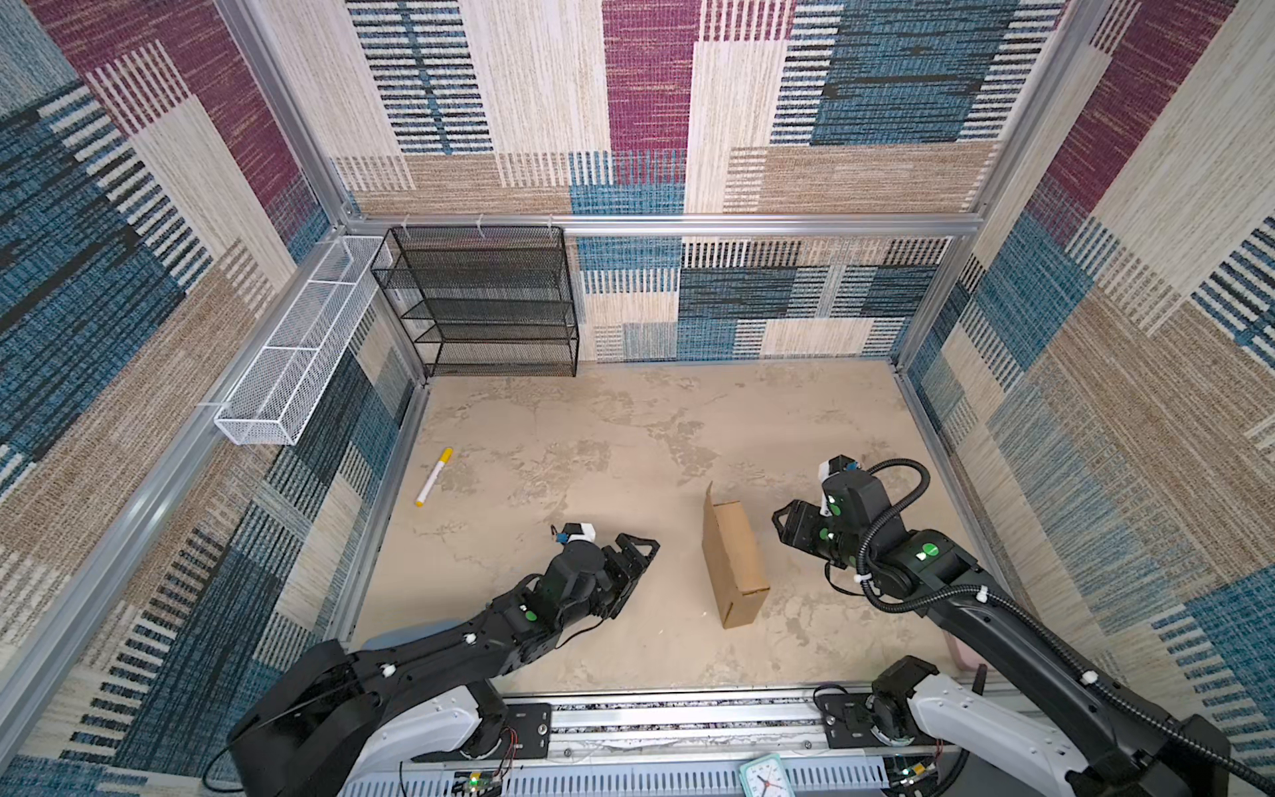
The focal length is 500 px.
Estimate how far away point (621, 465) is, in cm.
105.9
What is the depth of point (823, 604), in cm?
87.0
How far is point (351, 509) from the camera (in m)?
0.967
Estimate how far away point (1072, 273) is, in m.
0.782
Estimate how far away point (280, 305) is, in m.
0.780
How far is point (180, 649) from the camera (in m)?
0.613
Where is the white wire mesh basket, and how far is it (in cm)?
(277, 396), 71.8 cm
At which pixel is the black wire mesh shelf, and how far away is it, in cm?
(477, 300), 112.6 cm
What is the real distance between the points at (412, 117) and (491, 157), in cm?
13.0
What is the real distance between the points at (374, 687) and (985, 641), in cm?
57.7
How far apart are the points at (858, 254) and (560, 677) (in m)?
0.998
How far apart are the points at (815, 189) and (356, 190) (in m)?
0.847
